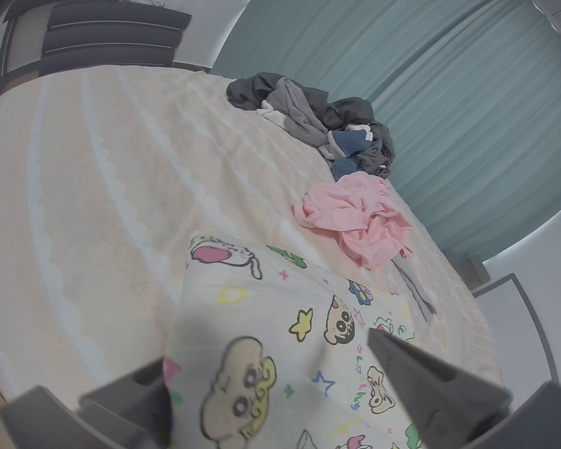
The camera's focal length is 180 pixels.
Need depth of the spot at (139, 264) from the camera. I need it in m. 0.124 m
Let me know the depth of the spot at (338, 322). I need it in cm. 14.0 cm
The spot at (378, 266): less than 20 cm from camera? No
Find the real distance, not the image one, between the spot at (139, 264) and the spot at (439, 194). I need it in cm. 171.9 cm
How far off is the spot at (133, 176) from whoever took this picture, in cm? 16.1 cm
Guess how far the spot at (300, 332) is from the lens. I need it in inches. 4.4 in
